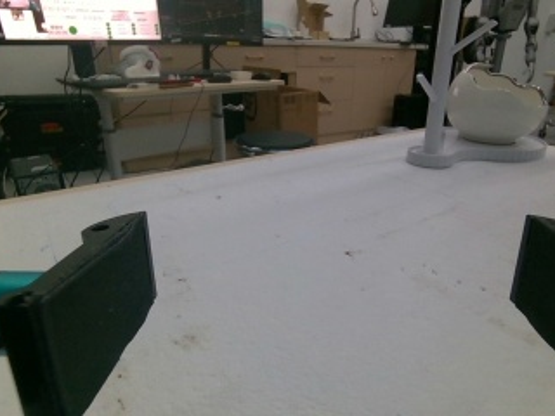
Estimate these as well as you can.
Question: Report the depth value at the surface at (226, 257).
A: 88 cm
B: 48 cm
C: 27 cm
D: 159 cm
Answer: C

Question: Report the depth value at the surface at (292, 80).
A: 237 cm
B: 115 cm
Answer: A

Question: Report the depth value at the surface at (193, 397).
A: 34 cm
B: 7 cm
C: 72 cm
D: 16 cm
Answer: D

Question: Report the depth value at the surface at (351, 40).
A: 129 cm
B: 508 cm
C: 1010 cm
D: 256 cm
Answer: D

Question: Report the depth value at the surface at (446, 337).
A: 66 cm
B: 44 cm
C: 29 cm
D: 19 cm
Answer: D

